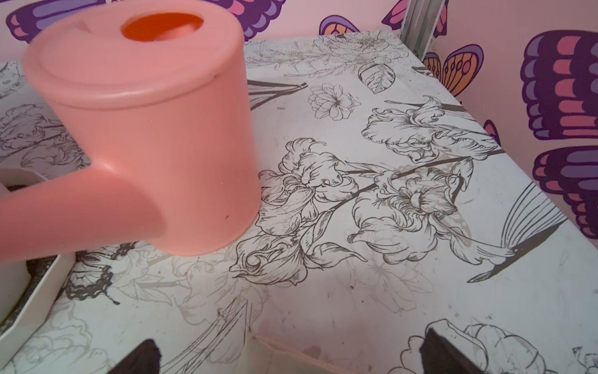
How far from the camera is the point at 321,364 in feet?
0.48

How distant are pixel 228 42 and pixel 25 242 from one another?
0.12 meters

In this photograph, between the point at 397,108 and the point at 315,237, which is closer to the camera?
the point at 315,237

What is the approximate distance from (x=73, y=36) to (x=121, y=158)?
5.6cm

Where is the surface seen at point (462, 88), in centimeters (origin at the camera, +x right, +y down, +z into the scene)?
(21.7, -12.2, 37.6)

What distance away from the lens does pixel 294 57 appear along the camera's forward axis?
367 millimetres

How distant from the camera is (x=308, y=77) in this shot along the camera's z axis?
0.34m

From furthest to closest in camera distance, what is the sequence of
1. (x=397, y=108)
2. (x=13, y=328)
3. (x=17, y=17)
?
(x=17, y=17) → (x=397, y=108) → (x=13, y=328)

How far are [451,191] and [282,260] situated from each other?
0.498 ft

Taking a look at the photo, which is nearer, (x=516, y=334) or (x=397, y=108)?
(x=516, y=334)

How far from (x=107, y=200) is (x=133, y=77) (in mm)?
59

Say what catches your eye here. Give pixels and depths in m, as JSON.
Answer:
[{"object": "upright salmon-pink plastic watering can", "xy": [145, 139], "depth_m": 0.115}, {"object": "white saucer", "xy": [37, 293], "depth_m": 0.151}]

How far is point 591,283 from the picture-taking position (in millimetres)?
184

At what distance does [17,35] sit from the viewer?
337mm

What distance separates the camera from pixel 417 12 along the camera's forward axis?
15.99 inches

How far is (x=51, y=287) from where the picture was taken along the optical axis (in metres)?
0.16

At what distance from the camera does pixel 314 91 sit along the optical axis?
1.041 ft

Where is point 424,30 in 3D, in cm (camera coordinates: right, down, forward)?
(18.5, -21.7, 42.0)
